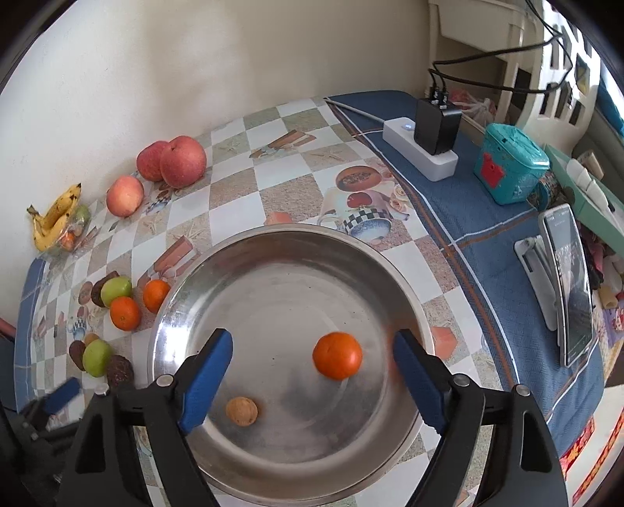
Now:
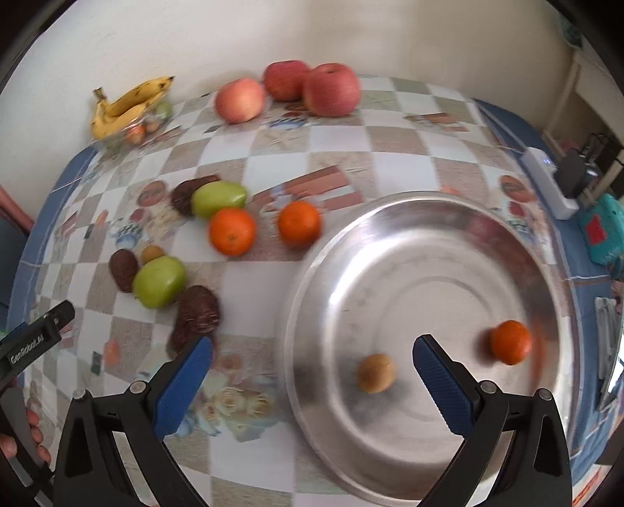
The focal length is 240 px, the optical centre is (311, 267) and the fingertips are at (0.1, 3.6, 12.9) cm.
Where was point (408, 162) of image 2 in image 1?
[238, 206]
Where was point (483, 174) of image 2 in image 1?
[316, 181]
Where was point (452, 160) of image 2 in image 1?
[282, 183]
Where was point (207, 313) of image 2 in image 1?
[119, 372]
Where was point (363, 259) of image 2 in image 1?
[201, 310]
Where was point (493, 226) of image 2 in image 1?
[307, 238]
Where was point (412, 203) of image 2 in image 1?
[222, 251]
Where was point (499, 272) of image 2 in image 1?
[331, 277]
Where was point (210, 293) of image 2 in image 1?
[123, 359]
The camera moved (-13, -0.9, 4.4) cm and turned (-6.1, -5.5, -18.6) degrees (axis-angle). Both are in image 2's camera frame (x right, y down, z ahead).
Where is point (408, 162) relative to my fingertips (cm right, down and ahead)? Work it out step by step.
Same point in image 1: (238, 206)
Lens distortion: too large to triangulate
Depth ≈ 21.9 cm
Right of the camera ≈ 10.2 cm
Down from the camera ≈ -11.1 cm
From the fingertips = (right, down, depth) − fingertips = (10.2, -11.1, 21.9) − (0.1, 3.6, 12.9) = (10.1, -14.7, 9.0) cm
Would the fingertips close on that exact spot? no
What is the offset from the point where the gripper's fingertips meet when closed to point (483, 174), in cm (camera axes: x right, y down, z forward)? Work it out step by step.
Same point in image 1: (316, 181)
Lens distortion: too large to triangulate
Depth ≈ 20.6 cm
Right of the camera ≈ 19.6 cm
Down from the camera ≈ -10.6 cm
From the fingertips = (right, down, depth) − fingertips = (19.6, -10.6, 20.6) − (0.1, 3.6, 12.9) = (19.5, -14.2, 7.7) cm
Would the fingertips close on that exact spot? no
